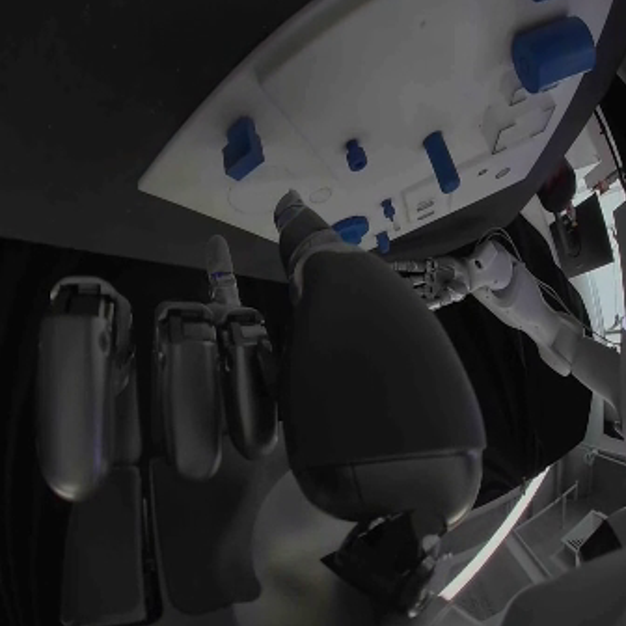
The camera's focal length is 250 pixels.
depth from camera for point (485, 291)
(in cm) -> 47 centimeters
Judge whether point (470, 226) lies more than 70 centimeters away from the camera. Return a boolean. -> false
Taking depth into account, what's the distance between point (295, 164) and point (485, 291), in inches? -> 19 inches
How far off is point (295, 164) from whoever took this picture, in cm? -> 18 centimeters
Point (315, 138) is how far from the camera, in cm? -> 14 centimeters
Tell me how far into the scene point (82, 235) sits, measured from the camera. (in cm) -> 16 centimeters
